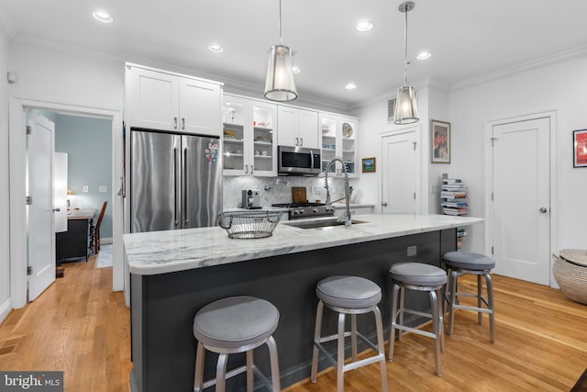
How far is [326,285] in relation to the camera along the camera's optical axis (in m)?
1.67

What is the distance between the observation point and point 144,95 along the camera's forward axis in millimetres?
3066

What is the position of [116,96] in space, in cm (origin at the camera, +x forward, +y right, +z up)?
(336, -210, 117)

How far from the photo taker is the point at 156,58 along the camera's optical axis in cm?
343

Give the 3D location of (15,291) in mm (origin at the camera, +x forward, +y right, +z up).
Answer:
(2939, -2883, -988)

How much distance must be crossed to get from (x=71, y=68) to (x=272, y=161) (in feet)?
8.67

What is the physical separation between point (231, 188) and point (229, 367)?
9.87 feet

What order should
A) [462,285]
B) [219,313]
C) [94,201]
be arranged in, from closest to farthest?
1. [219,313]
2. [462,285]
3. [94,201]

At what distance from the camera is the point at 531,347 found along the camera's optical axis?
2.18 m

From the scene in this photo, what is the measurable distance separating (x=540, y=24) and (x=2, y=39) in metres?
5.25

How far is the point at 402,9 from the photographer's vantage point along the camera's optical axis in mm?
2516

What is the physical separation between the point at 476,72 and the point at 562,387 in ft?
12.3

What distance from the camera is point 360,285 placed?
1.67 meters

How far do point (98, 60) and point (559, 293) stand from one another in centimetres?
601

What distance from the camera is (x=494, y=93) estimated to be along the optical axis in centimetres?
402

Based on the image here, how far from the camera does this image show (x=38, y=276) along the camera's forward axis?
3.30 m

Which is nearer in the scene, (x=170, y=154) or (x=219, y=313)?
(x=219, y=313)

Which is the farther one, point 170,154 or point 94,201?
point 94,201

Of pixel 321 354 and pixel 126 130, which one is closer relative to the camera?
pixel 321 354

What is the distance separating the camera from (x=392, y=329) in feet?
6.67

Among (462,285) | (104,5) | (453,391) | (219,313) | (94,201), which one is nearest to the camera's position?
(219,313)

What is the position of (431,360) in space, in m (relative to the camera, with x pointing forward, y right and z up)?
(2.02, 0.98, -1.17)

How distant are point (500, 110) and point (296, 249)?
160 inches
